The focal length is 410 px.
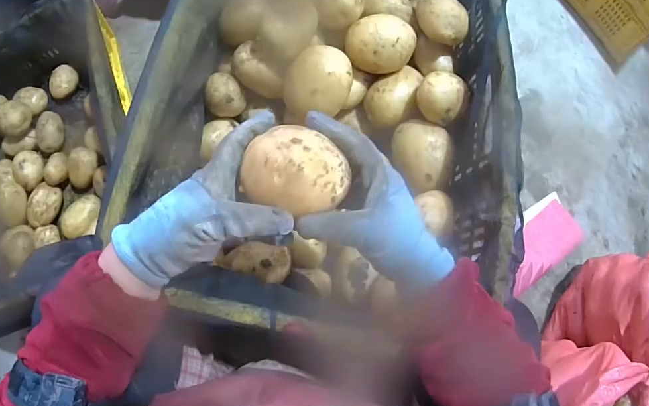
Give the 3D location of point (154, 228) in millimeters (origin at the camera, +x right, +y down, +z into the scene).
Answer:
(-123, 17, 277)

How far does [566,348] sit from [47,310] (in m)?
0.821

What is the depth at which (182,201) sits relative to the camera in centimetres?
28.6

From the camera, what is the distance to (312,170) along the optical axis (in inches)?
11.93

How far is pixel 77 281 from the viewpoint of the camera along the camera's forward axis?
0.827 feet

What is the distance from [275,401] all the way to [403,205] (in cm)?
18.9

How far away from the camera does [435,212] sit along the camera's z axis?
0.481 metres

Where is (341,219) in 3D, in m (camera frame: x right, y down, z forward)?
(0.014, 0.013, 0.318)

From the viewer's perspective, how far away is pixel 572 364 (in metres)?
0.581

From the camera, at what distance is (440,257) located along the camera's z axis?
0.335m

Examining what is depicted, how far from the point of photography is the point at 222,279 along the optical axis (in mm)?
355

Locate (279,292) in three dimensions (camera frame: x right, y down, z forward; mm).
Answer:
(-41, 82, 368)

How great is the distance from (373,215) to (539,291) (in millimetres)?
719

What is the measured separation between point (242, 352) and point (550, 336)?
2.264 feet

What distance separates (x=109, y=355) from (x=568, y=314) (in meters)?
0.887

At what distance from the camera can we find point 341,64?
0.485m

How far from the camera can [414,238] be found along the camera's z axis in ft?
1.091
